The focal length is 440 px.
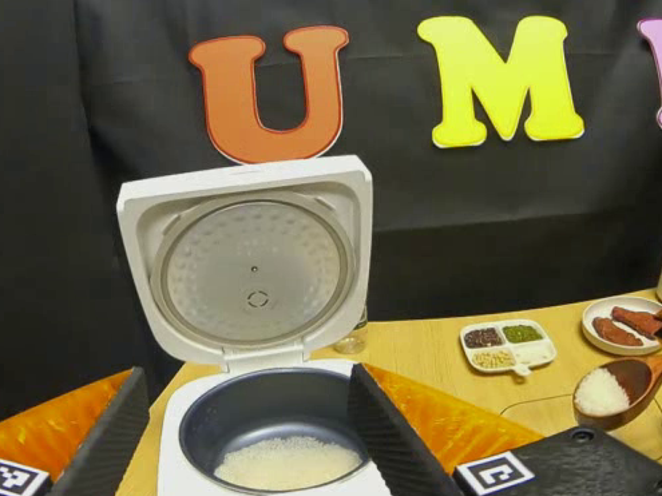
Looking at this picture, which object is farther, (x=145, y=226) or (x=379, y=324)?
(x=379, y=324)

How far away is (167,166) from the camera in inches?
31.91

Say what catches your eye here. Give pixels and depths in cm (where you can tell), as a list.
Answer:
- desk (433,341): 71.9 cm
- wooden spoon (614,389)

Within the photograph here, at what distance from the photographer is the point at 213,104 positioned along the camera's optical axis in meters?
0.774

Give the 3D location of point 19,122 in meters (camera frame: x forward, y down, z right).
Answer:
(0.600, -0.248, -0.570)

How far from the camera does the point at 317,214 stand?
1.256ft

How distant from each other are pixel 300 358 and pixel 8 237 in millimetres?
579

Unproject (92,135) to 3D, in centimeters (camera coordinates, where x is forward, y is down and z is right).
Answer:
(77.3, -26.2, -50.2)

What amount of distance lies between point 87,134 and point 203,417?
2.300 feet

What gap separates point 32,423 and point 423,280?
0.816 metres

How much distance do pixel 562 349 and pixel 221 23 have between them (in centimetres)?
93.6

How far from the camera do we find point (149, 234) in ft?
1.133

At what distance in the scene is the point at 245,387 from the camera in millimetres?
421

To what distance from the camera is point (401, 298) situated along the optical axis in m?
0.875

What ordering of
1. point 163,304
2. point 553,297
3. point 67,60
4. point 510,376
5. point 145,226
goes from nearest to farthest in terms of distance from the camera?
point 145,226 < point 163,304 < point 510,376 < point 67,60 < point 553,297

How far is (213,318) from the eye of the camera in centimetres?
41.9

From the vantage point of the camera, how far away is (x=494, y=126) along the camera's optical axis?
0.772 metres
